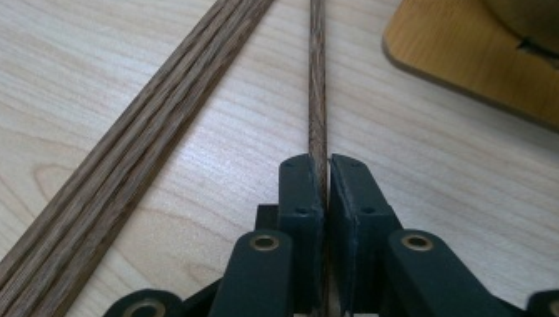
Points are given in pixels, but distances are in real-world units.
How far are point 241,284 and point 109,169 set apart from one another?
0.281 ft

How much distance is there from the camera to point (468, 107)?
127 mm

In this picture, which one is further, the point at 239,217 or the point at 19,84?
the point at 19,84

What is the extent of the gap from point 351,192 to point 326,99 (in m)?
0.06

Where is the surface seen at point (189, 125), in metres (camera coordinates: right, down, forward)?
(-0.032, -0.012, 0.132)

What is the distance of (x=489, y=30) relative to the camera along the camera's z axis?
13.4 centimetres

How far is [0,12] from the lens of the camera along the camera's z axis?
0.529 feet

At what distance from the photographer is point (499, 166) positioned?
11.8 centimetres

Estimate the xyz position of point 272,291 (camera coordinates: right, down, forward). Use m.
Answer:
(-0.001, 0.020, 0.056)

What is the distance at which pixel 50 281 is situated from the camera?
0.11 meters

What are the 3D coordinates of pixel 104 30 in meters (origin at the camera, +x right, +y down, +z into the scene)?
(-0.073, -0.053, 0.153)

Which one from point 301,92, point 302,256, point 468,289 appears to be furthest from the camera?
point 301,92

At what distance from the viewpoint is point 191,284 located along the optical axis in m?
0.11

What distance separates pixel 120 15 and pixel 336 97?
0.324ft

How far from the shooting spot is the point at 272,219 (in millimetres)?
84

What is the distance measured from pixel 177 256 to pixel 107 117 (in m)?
0.06

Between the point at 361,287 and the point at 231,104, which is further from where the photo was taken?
the point at 231,104

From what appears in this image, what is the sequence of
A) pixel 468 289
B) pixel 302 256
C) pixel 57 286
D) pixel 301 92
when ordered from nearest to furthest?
pixel 468 289
pixel 302 256
pixel 57 286
pixel 301 92

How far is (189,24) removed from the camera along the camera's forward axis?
0.15 m

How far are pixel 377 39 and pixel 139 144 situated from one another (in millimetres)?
98

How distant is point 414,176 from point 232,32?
0.09m

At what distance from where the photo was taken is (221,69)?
138 millimetres

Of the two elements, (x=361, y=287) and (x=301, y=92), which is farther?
(x=301, y=92)
